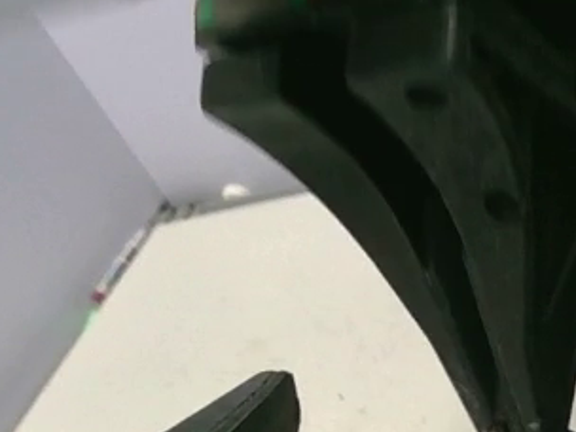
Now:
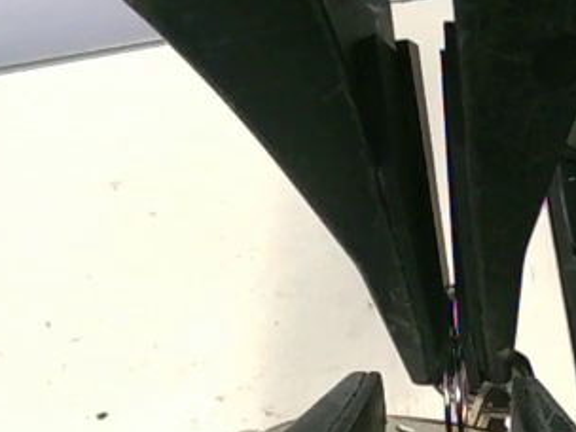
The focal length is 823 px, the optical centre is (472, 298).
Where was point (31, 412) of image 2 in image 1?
out of view
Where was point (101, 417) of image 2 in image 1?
out of view
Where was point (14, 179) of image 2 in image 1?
[323, 276]
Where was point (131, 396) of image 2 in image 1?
out of view
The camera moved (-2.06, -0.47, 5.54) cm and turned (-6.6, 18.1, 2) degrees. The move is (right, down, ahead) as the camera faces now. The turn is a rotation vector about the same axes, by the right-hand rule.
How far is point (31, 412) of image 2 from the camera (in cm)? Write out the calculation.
In image 1: out of view, so can't triangulate
Depth ≈ 49.9 cm
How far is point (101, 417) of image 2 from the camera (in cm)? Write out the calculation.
In image 1: out of view, so can't triangulate
Depth ≈ 48.8 cm
